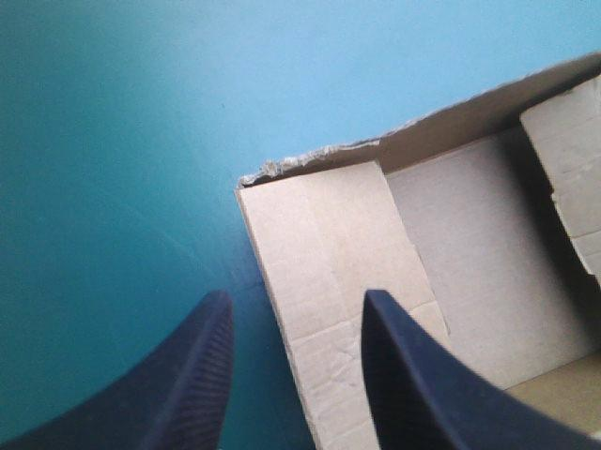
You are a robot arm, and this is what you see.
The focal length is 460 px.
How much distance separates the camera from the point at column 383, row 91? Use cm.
37.9cm
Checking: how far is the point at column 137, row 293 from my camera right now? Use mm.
349mm
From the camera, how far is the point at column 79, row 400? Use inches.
13.2in
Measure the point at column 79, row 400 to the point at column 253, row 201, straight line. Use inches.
8.3in
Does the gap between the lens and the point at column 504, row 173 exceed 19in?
No
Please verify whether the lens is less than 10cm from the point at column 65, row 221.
No
